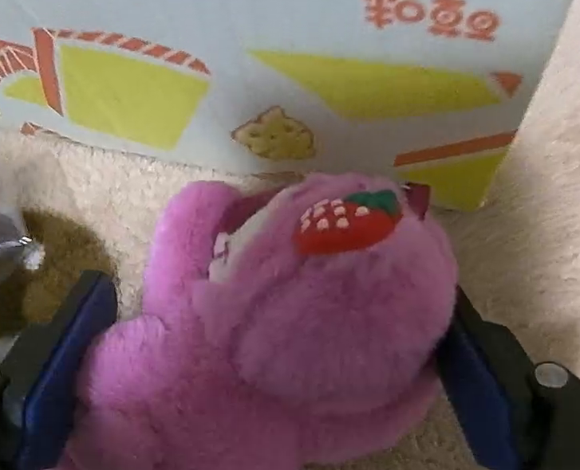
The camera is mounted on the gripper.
What's the additional depth of the spot at x=193, y=231 compared with the spot at x=462, y=5?
A) 0.8 in
B) 1.5 in
Answer: B
Between the spot at x=247, y=229 and the spot at x=53, y=306, which is at greater depth?
A) the spot at x=247, y=229
B) the spot at x=53, y=306
Answer: B
Estimate depth: the spot at x=424, y=60.
A) 1.2 in
B) 2.1 in
C) 3.4 in
D) 5.7 in
Answer: C
How far is the spot at x=495, y=377 from me, looking through this camera?
A) 6.5 in
B) 3.1 in
Answer: B
Tell me how far it is between the spot at x=236, y=29 and the spot at x=193, y=231.
A) 6.1 in
B) 3.3 in
C) 1.8 in
Answer: C
Looking at this photo, what's the depth of the spot at x=236, y=29?
A) 3.6 in
B) 7.2 in
C) 28.5 in
D) 14.3 in
Answer: A
How far is the spot at x=462, y=5 to the spot at x=424, y=60?
Answer: 0.7 in
